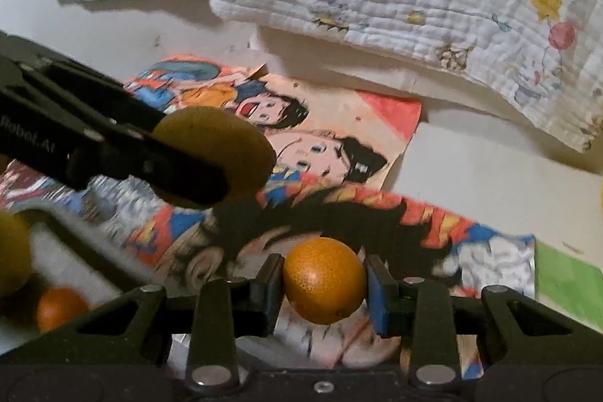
A grasp on the small orange near (324, 276) requires a jaw opening of about 0.029 meters.
The small orange near (324, 276) has a depth from the camera of 0.126 meters.
